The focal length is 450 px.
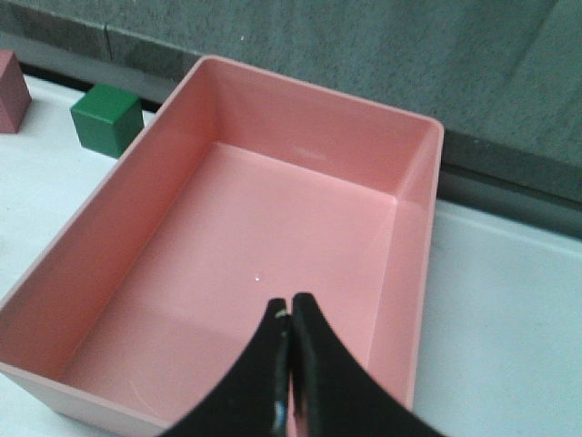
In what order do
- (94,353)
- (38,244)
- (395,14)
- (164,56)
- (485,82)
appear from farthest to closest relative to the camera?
(395,14) > (485,82) > (164,56) > (38,244) > (94,353)

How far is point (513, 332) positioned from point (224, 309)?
0.839ft

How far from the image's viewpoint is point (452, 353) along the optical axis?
0.380 m

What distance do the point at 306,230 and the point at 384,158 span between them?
10.8 cm

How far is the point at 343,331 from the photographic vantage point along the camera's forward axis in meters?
0.376

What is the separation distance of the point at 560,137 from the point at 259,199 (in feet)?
0.989

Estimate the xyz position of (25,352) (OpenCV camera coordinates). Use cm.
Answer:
(-16.1, 8.9, 27.8)

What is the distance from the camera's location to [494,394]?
362 mm

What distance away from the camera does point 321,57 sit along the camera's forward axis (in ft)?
1.562

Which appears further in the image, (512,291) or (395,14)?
(395,14)

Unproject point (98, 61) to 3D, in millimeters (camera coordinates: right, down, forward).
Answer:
(-206, -159, 490)

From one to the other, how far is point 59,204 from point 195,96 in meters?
0.165

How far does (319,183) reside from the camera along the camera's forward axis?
483 mm

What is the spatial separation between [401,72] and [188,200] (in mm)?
262

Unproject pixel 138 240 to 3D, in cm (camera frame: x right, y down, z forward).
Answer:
(-12.9, 2.8, 38.8)

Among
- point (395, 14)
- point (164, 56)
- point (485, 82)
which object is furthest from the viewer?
point (395, 14)

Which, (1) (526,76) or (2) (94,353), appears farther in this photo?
(1) (526,76)

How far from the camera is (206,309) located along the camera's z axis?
1.215 feet

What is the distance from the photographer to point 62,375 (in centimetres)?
32.3

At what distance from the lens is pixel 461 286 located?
1.398 feet

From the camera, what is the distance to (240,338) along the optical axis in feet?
1.177

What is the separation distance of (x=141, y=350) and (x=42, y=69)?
1.232 ft

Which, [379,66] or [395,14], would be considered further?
[395,14]
